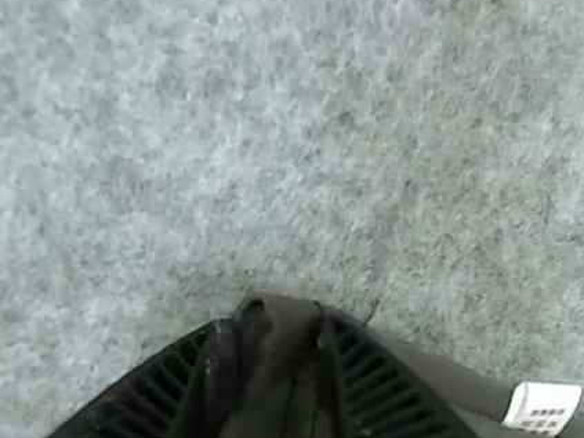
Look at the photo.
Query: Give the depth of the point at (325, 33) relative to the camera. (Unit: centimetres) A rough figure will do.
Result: around 12cm
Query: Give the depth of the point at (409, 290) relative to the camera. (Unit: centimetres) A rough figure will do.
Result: around 14cm
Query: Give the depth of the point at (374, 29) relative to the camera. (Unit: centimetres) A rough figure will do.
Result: around 13cm
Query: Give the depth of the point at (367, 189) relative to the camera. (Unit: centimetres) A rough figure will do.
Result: around 13cm
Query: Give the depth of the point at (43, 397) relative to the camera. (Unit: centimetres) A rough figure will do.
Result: around 12cm
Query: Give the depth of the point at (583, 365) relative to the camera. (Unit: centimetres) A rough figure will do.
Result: around 16cm
